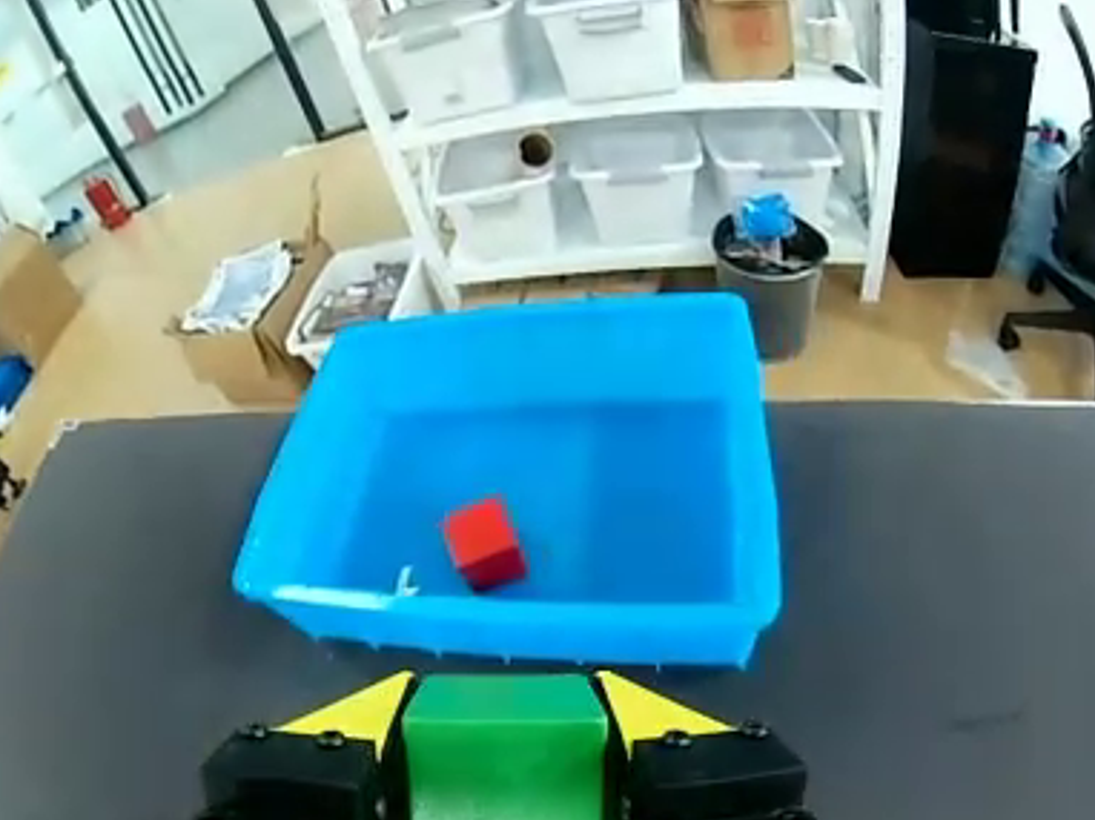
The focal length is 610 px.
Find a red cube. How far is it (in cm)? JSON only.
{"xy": [480, 531], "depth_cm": 27.6}
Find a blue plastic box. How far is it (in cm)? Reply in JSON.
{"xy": [606, 417], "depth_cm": 33.5}
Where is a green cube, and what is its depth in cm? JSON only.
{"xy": [503, 752], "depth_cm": 8.9}
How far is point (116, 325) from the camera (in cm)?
221.3
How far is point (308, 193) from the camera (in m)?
2.43
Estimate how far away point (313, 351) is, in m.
1.42
